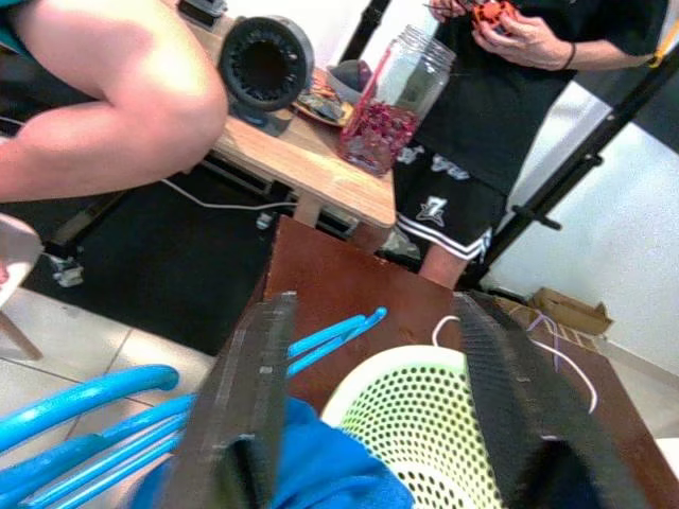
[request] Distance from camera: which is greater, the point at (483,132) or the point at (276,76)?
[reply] The point at (483,132).
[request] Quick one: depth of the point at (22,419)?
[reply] Approx. 9.3 cm.
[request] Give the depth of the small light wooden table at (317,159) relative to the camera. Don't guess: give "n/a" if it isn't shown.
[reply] Approx. 81.2 cm.
